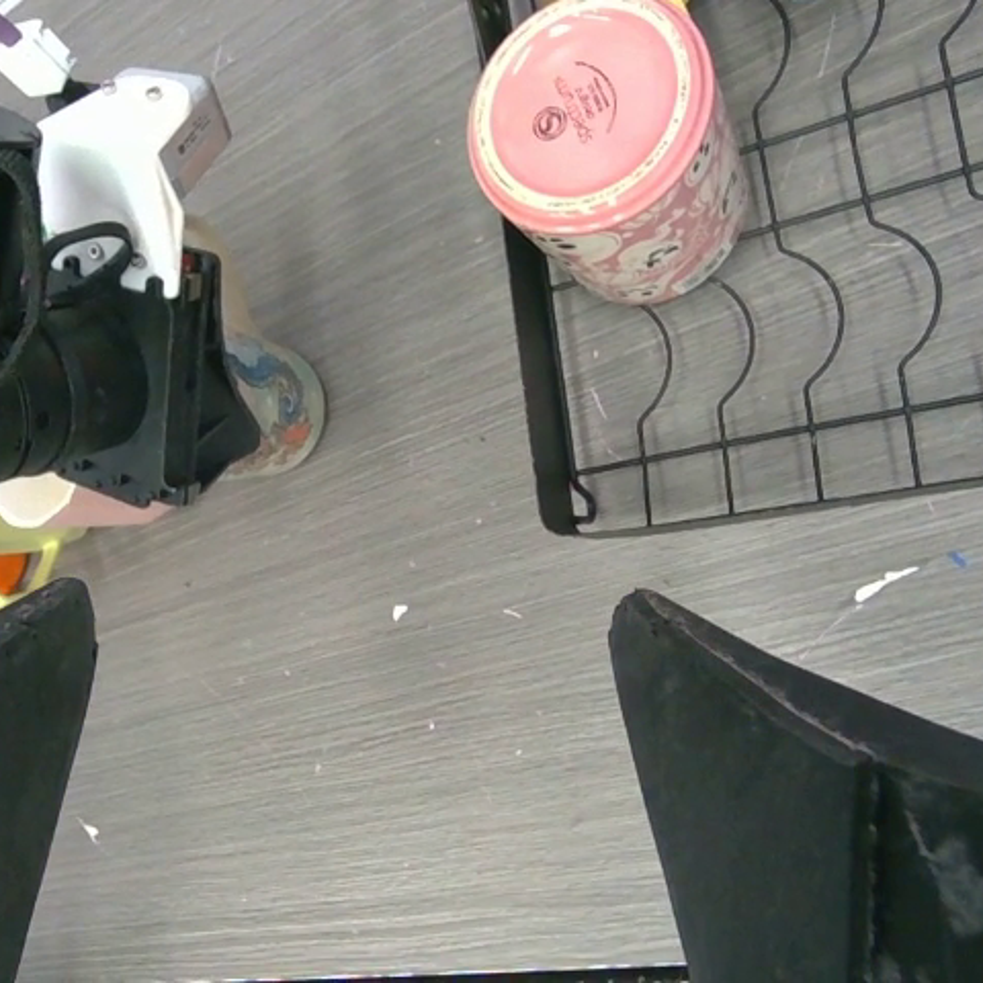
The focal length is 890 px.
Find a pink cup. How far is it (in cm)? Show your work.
Location: (605, 152)
Opposite edges: (483, 192), (725, 115)
Span in the image = sqrt((725 - 483)^2 + (192 - 115)^2) = 254 px
Real span ≈ 8.3 cm
Depth = focal length * real span / span in the image = 890 * 8.3 / 254 = 29.1 cm
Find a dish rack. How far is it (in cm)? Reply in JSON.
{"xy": [967, 318], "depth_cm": 36.2}
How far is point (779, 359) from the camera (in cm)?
39.6
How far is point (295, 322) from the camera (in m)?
0.527
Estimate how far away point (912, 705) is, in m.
0.368
